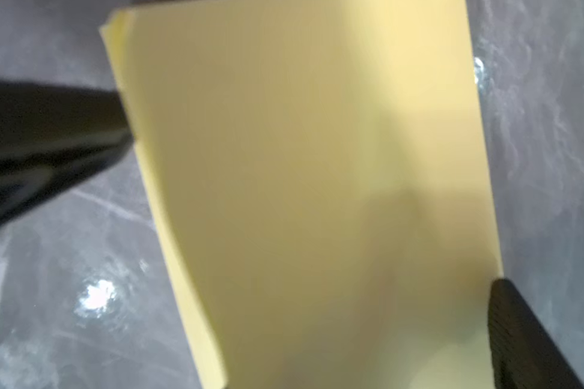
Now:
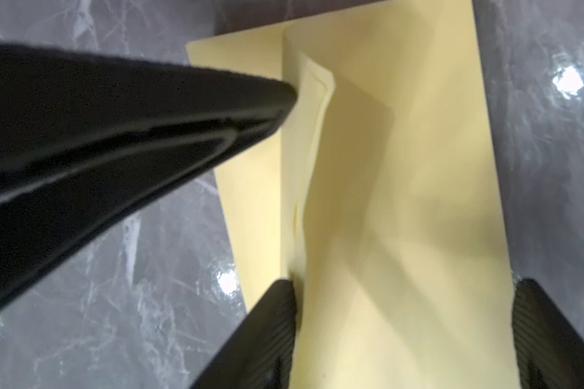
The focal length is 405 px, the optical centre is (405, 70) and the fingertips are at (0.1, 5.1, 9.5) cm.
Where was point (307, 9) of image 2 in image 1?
out of view
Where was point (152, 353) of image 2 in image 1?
out of view
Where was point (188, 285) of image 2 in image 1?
[81, 337]
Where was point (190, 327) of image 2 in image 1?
out of view
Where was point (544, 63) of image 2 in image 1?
[526, 62]
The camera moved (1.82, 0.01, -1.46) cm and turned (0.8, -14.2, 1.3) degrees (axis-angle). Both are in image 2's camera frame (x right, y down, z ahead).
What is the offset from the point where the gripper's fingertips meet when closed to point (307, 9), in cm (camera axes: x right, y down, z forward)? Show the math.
Match in image 1: out of view, so can't triangulate
Depth ≈ 11.5 cm
Right of the camera = (x − centre x) × depth ÷ focal length = (307 − 405) × 11.5 ÷ 405 = -2.8 cm
Down from the camera = (y − centre y) × depth ÷ focal length = (9 − 70) × 11.5 ÷ 405 = -1.7 cm
Offset = (right, down, depth) − fingertips = (-2.8, -1.7, 11.5) − (0.1, 5.1, 9.5) = (-2.9, -6.8, 2.0) cm
If I closed now, would that point be between the fingertips? no
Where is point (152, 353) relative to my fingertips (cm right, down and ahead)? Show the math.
Match in image 1: out of view, so can't triangulate
Depth ≈ 13.9 cm
Right of the camera ≈ -8.7 cm
Down from the camera ≈ 9.1 cm
Offset = (right, down, depth) − fingertips = (-8.7, 9.1, 13.9) − (0.1, 5.1, 9.5) = (-8.8, 4.0, 4.4) cm
If I closed now, would that point be between the fingertips? no
